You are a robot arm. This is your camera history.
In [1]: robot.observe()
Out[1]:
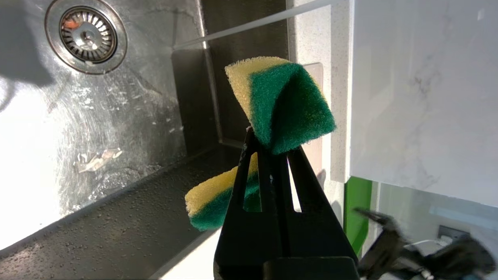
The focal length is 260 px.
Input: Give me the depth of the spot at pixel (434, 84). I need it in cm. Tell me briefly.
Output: The depth is 52.1 cm.
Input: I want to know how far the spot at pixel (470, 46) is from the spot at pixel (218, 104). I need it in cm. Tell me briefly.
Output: It comes to 49.0 cm.
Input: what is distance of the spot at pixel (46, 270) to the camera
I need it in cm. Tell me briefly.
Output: Maybe 32.3 cm.
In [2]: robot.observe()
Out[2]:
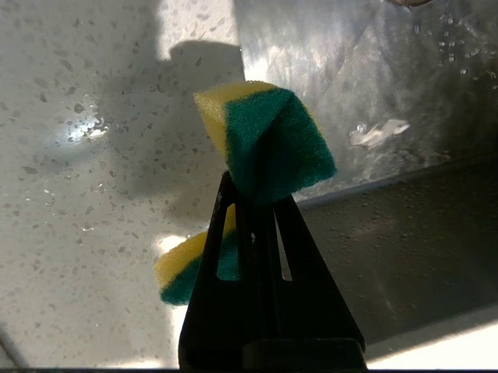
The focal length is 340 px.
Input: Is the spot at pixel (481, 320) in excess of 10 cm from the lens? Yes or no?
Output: Yes
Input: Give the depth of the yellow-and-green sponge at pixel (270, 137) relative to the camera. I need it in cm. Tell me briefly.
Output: About 10.9 cm.
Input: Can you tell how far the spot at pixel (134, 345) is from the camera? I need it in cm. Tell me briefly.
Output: It's about 21.9 cm away.
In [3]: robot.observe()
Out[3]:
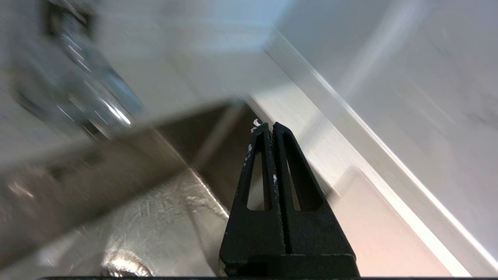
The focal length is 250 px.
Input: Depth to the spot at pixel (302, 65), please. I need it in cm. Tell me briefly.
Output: Roughly 51.7 cm from the viewpoint.
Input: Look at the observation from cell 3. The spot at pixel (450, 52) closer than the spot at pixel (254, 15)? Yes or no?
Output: Yes
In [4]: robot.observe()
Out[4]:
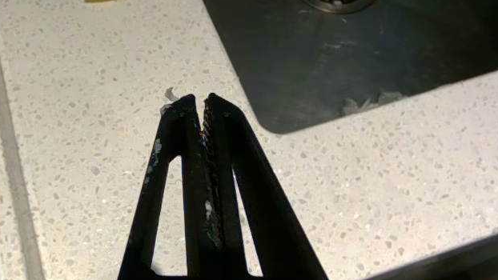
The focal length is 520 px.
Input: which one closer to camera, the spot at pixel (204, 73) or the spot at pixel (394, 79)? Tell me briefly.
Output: The spot at pixel (204, 73) is nearer.
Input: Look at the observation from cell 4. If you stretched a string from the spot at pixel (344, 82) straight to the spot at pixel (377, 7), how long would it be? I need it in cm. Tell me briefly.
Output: It's about 12.6 cm.
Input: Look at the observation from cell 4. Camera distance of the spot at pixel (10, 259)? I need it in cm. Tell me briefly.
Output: Around 28.1 cm.
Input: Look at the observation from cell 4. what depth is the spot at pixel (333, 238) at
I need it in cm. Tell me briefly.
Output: The spot at pixel (333, 238) sits about 32.8 cm away.
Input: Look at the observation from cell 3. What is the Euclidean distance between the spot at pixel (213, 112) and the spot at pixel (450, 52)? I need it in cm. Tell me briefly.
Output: Looks like 37.9 cm.
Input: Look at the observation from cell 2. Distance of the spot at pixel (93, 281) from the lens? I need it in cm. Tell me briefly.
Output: Roughly 19.0 cm from the viewpoint.
